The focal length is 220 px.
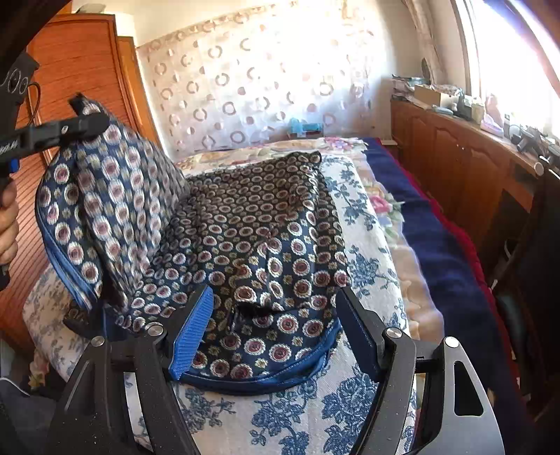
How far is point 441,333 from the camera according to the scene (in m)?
0.301

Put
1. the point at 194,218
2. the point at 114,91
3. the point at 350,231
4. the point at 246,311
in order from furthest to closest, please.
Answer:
the point at 114,91
the point at 194,218
the point at 350,231
the point at 246,311

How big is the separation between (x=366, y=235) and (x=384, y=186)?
2.210 feet

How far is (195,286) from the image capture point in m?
0.187

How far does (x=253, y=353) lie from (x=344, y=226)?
16.1 cm

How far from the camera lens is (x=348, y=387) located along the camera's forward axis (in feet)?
0.351

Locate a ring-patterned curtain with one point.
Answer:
(252,87)

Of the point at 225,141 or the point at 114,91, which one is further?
the point at 225,141

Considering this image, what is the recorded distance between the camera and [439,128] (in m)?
0.972

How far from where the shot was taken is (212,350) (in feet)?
0.462

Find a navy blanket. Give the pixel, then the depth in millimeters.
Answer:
[437, 238], 501 millimeters

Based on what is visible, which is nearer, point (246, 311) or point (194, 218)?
point (246, 311)

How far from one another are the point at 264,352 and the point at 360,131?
2.150 metres

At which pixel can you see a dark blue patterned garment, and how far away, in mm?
(245, 238), 231 mm

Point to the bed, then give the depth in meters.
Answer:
[350,402], 0.098 meters

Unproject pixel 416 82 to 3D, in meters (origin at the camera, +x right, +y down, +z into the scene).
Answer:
(1.156, -1.217, 1.147)

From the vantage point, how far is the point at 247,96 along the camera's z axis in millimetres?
1726

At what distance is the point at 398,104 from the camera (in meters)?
1.456

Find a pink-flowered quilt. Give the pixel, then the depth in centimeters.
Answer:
(381, 206), 67.3 centimeters

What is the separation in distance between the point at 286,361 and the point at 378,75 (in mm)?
2229

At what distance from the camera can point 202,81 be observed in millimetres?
1625

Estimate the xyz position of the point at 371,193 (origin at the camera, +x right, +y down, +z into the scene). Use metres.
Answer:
(0.366, -0.147, 0.743)
